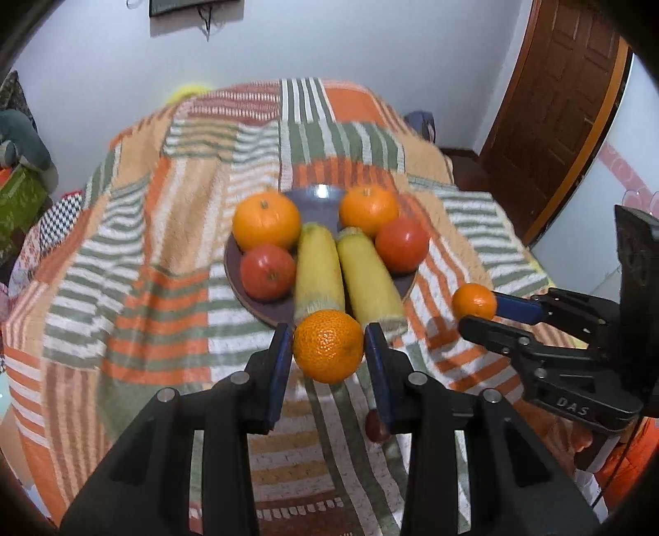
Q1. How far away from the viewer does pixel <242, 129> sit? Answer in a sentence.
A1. I'd estimate 37 cm.

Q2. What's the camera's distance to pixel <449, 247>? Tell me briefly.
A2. Close to 27 cm.

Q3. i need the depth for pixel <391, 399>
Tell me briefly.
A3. 7 cm.

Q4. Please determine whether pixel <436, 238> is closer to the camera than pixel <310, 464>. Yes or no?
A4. No

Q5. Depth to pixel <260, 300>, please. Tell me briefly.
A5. Depth: 20 cm.

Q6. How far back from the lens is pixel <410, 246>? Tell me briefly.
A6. Roughly 21 cm from the viewpoint.

